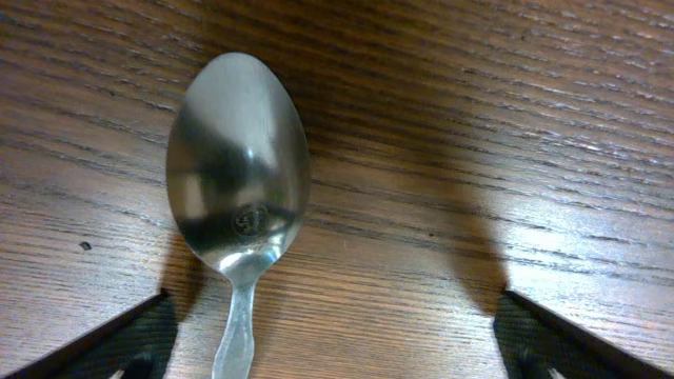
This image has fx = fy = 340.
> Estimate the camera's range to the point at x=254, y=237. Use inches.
2.7 inches
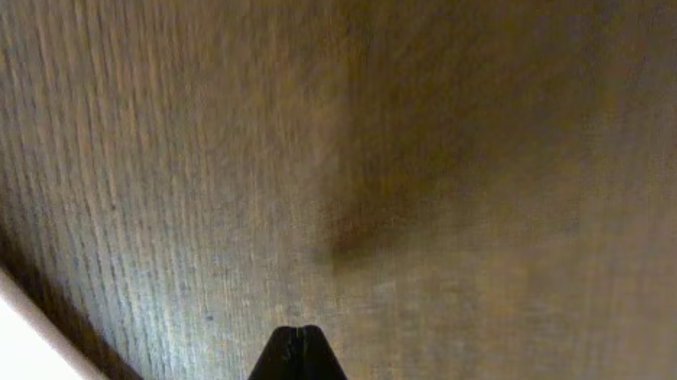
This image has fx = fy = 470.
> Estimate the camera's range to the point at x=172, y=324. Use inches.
4.5 inches
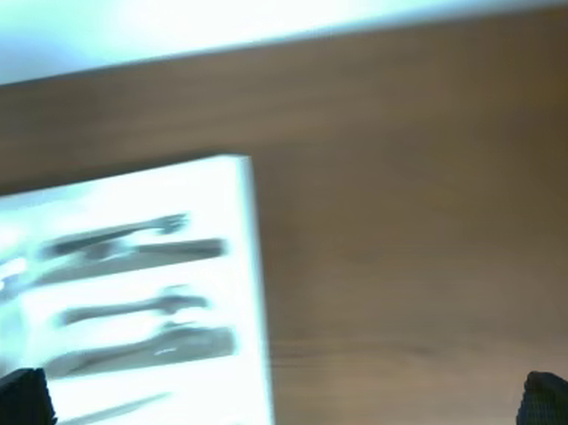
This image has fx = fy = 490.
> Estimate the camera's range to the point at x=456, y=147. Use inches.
23.2 inches
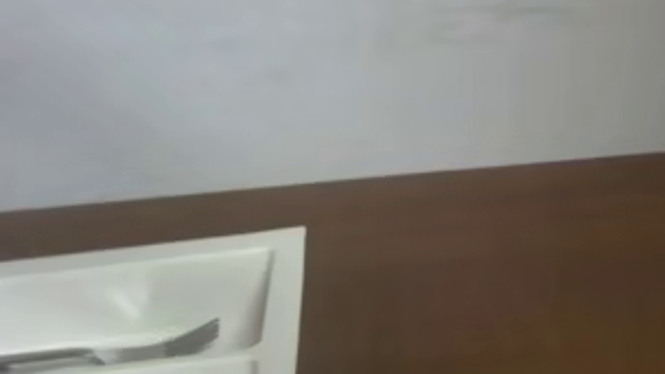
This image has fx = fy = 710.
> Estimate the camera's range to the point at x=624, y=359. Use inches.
14.2 inches
